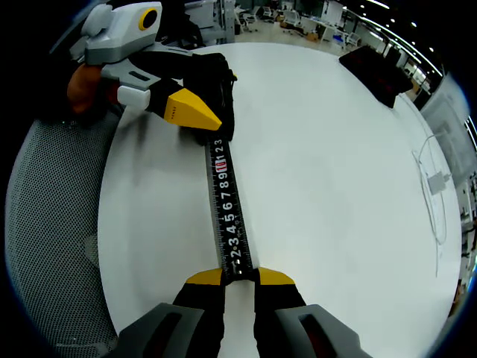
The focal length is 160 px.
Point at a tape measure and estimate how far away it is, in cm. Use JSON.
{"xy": [227, 219], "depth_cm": 11.7}
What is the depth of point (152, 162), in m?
0.165
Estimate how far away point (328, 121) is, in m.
0.186
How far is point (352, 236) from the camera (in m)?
0.133
